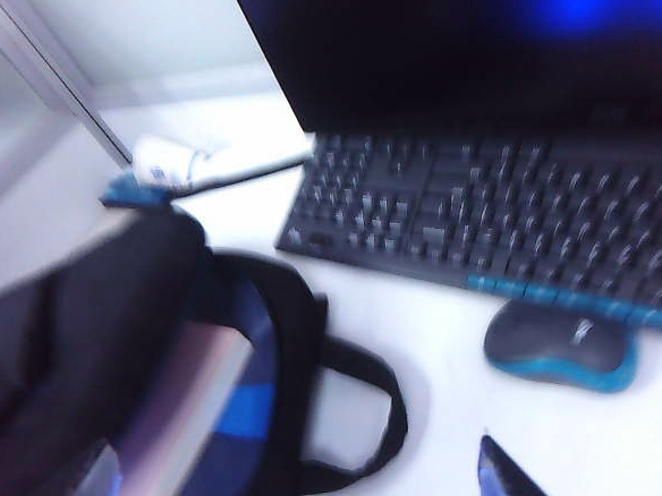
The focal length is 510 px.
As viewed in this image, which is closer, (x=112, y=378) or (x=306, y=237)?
(x=112, y=378)

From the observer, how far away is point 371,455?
359 mm

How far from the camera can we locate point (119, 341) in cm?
36.2

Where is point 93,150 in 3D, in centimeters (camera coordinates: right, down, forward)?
(-38.2, -15.8, 84.6)

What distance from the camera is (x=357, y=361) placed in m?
0.405

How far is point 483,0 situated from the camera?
33.1cm

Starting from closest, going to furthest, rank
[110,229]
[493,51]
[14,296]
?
[493,51]
[14,296]
[110,229]

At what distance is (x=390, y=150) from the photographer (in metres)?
0.497

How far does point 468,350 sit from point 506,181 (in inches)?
5.51

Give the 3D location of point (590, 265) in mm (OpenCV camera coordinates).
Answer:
(181, 12, 357)

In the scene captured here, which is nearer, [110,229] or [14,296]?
[14,296]

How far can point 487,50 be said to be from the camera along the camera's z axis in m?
0.358

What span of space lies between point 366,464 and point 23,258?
62.3cm

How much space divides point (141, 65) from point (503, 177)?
54.3 cm

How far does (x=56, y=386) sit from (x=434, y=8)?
0.380 m

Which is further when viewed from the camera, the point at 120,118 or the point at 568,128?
the point at 120,118

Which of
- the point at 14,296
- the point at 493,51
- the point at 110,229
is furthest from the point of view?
the point at 110,229

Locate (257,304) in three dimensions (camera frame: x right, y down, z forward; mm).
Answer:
(-63, 49, 449)

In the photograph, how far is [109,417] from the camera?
0.356 meters

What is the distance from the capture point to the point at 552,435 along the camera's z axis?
1.071 ft

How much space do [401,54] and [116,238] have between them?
0.280 meters

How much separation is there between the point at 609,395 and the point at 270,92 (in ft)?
1.622

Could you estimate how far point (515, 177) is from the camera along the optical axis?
1.354 ft
